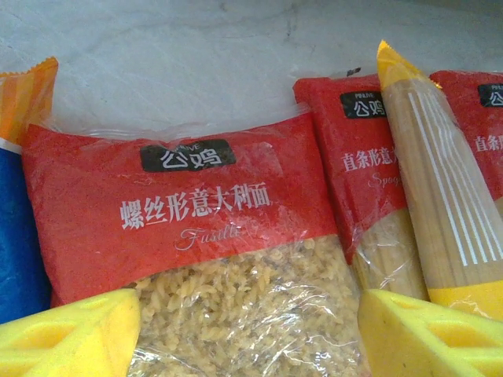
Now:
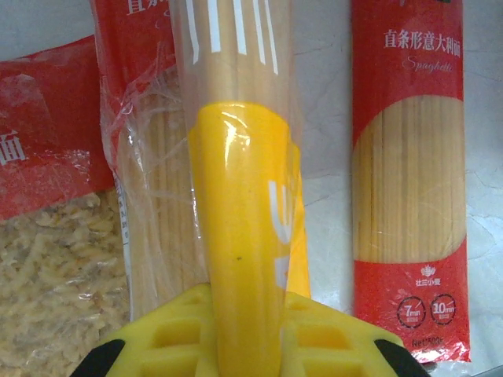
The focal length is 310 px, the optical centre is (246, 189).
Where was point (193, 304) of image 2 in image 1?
moved
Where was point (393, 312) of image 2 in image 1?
out of view
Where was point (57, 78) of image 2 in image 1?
[284, 148]
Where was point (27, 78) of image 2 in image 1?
[267, 145]
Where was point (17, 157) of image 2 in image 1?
[265, 202]
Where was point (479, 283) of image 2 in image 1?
out of view
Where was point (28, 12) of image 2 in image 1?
[241, 101]
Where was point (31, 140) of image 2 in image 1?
[273, 191]
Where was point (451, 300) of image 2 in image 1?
out of view
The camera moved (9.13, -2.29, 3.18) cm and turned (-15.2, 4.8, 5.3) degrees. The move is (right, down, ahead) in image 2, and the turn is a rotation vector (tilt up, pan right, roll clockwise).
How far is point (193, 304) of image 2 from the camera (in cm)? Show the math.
Same point in image 1: it moved, so can't triangulate
Depth ≈ 7.6 cm
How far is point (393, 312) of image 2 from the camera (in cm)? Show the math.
Same point in image 1: out of view, so can't triangulate
Depth ≈ 19.7 cm
